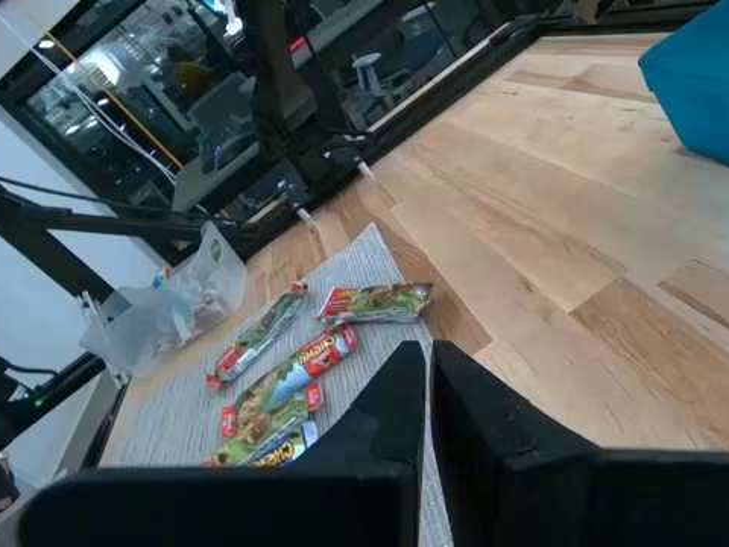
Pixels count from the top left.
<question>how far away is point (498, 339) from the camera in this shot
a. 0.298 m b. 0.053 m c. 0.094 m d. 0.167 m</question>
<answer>a.</answer>
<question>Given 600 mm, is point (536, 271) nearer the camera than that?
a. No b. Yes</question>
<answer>b.</answer>
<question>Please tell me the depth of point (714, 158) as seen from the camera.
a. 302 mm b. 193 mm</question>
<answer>a.</answer>
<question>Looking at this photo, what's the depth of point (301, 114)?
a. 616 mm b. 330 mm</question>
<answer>a.</answer>
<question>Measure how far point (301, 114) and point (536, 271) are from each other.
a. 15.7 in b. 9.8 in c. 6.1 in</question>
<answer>a.</answer>
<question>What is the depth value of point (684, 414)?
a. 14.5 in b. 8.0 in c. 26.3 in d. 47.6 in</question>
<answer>b.</answer>
